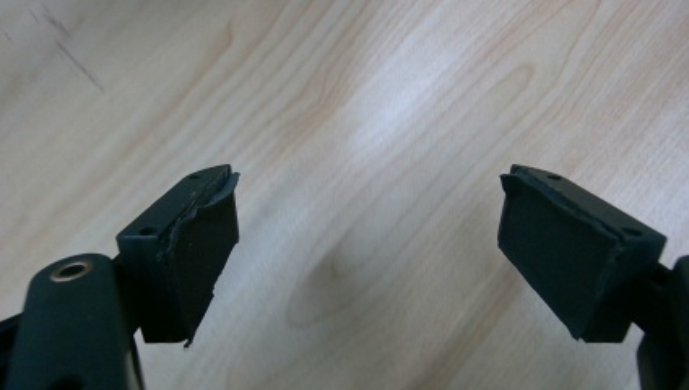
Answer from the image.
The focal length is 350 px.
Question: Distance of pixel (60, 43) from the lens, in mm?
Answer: 208 mm

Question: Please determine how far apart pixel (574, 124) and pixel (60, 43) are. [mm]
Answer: 270 mm

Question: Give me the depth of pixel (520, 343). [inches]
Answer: 3.9 in

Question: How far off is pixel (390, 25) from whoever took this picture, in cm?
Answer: 15.3 cm

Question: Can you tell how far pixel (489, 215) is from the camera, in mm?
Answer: 115 mm

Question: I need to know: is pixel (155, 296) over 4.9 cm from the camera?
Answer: yes

